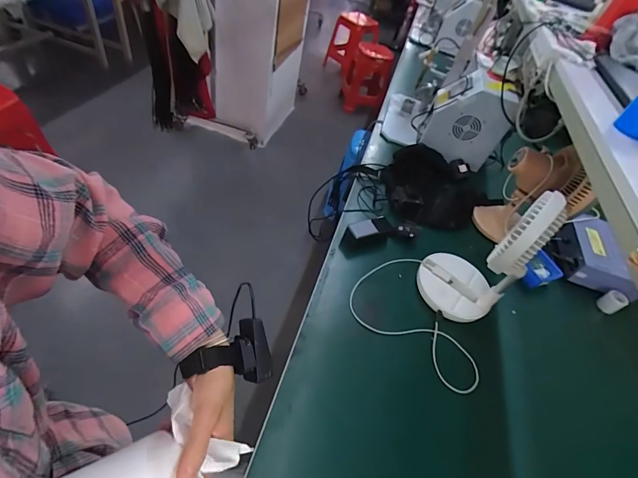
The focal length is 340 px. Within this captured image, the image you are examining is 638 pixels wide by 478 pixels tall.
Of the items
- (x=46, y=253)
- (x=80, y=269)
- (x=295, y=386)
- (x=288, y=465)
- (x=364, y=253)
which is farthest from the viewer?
(x=364, y=253)

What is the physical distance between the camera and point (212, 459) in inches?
12.41

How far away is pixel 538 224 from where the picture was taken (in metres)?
0.622

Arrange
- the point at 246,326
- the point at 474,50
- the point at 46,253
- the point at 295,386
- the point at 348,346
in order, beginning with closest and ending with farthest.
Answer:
the point at 46,253, the point at 246,326, the point at 295,386, the point at 348,346, the point at 474,50

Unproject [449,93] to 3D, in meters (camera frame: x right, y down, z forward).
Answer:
(0.464, -0.518, 1.228)

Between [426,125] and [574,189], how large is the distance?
0.573m

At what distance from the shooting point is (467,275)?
93.0 cm

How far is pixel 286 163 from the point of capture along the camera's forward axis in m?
2.484

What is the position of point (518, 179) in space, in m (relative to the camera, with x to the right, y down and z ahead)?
(0.580, -0.173, 1.002)

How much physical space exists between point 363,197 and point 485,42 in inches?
71.90

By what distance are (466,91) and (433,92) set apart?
29.7 centimetres

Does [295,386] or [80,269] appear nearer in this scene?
[80,269]

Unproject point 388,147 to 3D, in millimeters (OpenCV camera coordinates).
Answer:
(270, -355, 1339)

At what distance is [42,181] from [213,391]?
0.781 feet

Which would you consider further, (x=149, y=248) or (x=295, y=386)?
(x=295, y=386)

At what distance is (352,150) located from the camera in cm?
189.4

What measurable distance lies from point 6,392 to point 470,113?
4.283 ft

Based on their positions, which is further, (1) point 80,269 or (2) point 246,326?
(2) point 246,326

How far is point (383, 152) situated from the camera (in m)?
1.336

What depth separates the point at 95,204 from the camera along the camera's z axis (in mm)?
335

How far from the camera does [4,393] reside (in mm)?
216

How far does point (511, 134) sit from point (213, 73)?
1.536 meters

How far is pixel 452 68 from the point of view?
1344 mm
